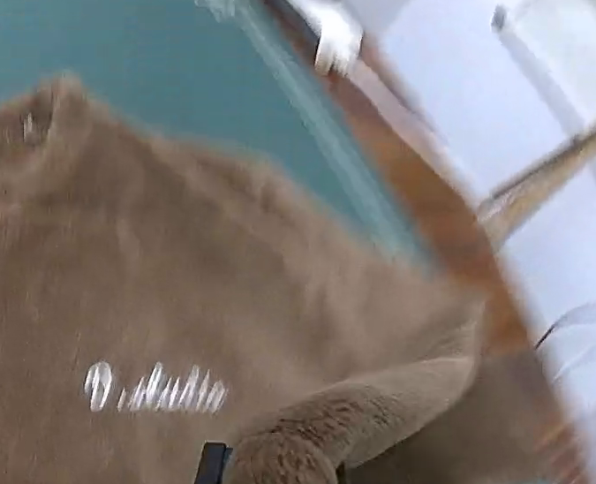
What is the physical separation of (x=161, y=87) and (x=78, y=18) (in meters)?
0.096

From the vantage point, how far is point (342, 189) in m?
0.408

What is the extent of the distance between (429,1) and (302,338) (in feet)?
4.847

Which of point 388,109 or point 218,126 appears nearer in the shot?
point 218,126

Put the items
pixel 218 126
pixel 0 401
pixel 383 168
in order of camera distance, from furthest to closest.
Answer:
pixel 383 168
pixel 218 126
pixel 0 401

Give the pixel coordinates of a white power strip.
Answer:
(324, 11)

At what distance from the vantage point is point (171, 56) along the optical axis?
1.305ft

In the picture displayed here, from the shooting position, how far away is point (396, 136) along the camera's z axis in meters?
0.495

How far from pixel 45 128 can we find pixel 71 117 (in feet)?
0.053

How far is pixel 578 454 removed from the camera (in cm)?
39.8

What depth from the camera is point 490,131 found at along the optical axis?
137.7cm

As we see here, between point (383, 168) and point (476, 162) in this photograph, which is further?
point (476, 162)

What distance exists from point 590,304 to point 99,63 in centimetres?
121.4

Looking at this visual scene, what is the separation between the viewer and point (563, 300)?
1.245 m

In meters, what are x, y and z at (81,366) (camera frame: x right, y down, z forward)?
(-0.096, 0.054, 0.223)

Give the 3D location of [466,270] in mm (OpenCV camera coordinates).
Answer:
(141, 21, 441)

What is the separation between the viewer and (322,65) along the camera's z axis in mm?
500

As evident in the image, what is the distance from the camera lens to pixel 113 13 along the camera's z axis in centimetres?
39.6
